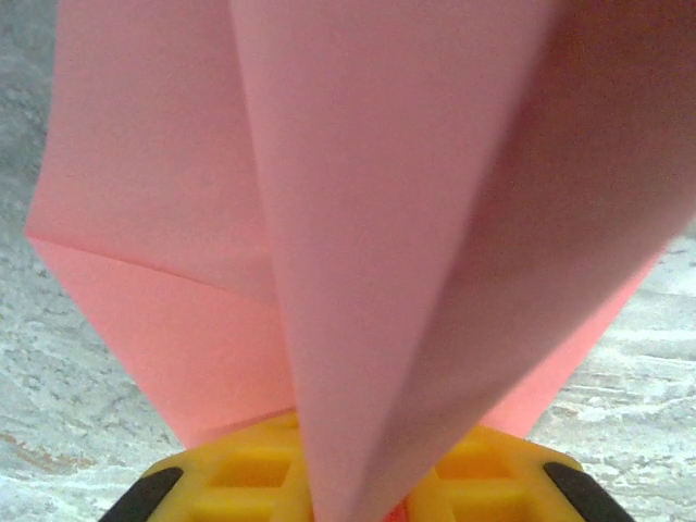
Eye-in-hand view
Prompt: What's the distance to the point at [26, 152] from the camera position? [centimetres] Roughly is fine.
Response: The camera is 7 centimetres from the point at [26, 152].

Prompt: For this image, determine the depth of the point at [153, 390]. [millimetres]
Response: The depth is 90 millimetres.

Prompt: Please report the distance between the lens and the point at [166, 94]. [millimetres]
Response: Around 67 millimetres.

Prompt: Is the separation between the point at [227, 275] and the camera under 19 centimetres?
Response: yes

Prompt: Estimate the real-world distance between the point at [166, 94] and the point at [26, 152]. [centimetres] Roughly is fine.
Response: roughly 3 centimetres

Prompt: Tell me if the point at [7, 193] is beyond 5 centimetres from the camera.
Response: yes

